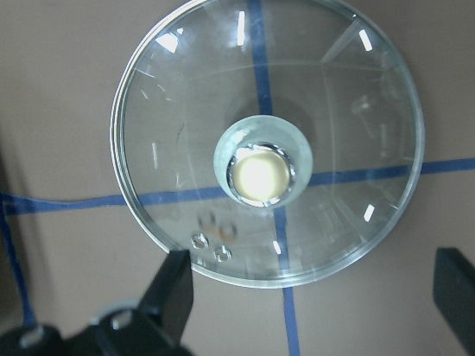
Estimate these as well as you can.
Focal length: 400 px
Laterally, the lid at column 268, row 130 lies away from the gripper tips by 1.0 inches left.
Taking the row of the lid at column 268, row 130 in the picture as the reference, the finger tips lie below it.
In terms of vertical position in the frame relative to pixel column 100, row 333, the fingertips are further up.
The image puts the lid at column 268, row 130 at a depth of 10.5 inches.
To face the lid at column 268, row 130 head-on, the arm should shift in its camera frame up.
